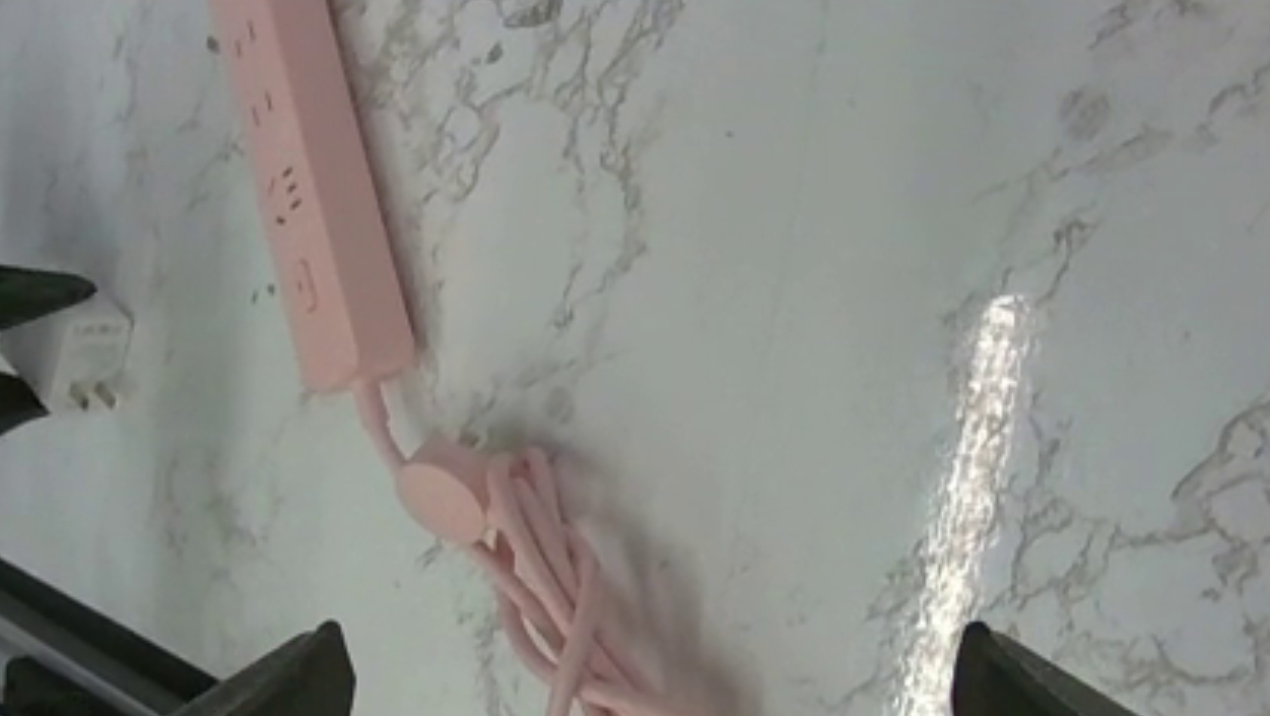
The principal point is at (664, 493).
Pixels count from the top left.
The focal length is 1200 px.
[request] in camera coordinates (x forward, y left, z up), what is the position of the white plug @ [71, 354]? use cm.
[reply] 55.3, 27.7, 6.4
